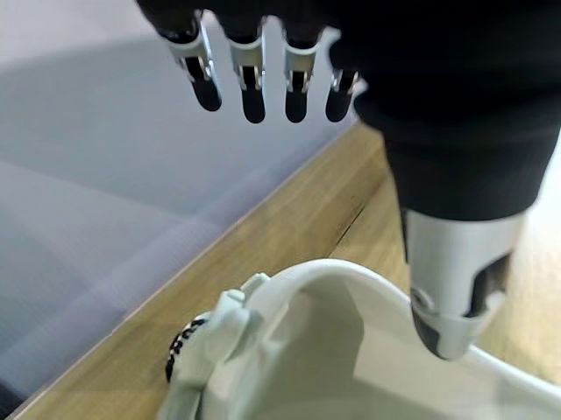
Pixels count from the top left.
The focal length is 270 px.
Q: What's the depth to the spot at pixel (40, 62), in meters?
A: 0.326 metres
Q: Using depth, how far is the spot at pixel (110, 218) from the spot at pixel (97, 123), in meters?
A: 0.141 metres
Q: What's the distance to the spot at pixel (429, 260) from the camera position, in meters?
A: 0.080 metres
Q: Distance of the spot at pixel (110, 218) from the lens, in meters?
A: 0.436 metres
Q: Where along the depth axis is the spot at pixel (97, 123), counting from the camera, in meters?
A: 0.389 metres
